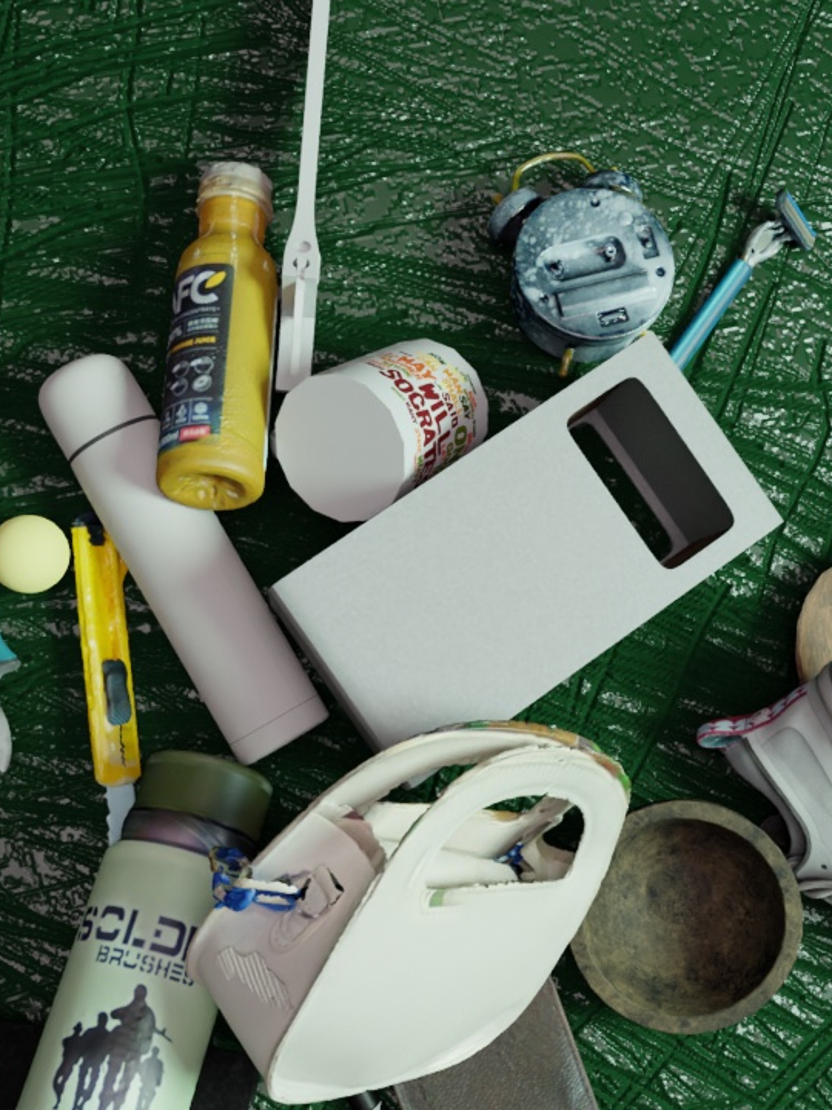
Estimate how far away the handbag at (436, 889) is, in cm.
66.1
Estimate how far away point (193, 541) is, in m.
0.709
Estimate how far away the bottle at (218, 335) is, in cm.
73.1
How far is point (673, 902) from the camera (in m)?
0.727
